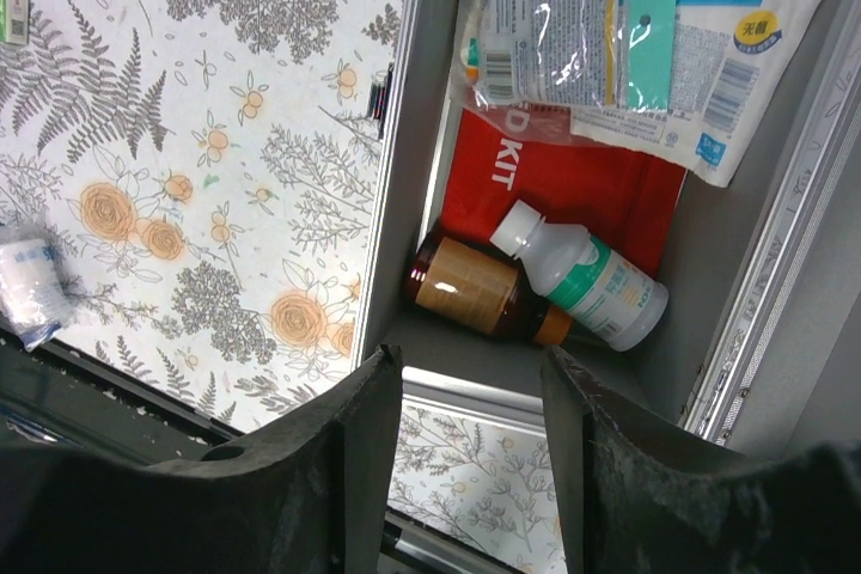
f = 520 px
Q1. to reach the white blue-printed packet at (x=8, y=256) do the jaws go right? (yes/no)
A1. No

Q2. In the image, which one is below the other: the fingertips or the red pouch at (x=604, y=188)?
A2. The fingertips appear below the red pouch at (x=604, y=188) in the image.

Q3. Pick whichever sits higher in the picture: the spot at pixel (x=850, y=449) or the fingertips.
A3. In the picture, the fingertips appear higher than the spot at pixel (x=850, y=449).

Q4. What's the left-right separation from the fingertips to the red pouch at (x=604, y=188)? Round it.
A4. From here, 0.08 meters to the right.

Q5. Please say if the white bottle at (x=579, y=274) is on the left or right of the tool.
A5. Right, judging by the image.

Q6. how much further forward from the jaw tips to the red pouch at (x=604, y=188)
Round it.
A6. Still 0.15 meters.

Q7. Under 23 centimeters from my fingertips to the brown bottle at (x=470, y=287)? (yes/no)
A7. Yes

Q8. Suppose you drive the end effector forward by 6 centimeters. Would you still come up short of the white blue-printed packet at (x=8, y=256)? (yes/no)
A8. Yes

